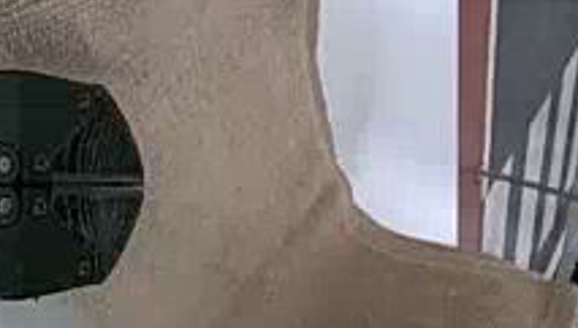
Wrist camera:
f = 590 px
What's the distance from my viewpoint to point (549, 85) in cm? 470 centimeters
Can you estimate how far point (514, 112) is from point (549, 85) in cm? 95 centimeters
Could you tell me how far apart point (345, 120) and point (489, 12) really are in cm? 298 centimeters
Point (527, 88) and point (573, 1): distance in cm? 116 centimeters
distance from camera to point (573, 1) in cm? 473 centimeters
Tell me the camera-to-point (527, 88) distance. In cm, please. 417 centimeters
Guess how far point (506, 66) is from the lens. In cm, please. 356 centimeters
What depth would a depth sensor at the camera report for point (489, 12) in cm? 307 centimeters
